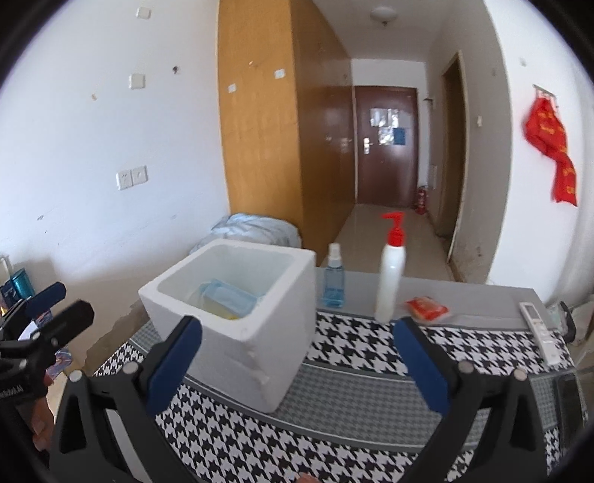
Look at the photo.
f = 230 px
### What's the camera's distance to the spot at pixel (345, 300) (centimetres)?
45.7 cm

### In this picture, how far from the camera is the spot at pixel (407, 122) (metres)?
2.974 m

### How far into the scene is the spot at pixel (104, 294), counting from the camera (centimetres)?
79.9 cm

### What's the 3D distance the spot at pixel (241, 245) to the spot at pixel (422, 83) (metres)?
3.938 m

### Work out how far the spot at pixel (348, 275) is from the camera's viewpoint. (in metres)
0.539 m

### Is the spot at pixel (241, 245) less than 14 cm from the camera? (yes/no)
no

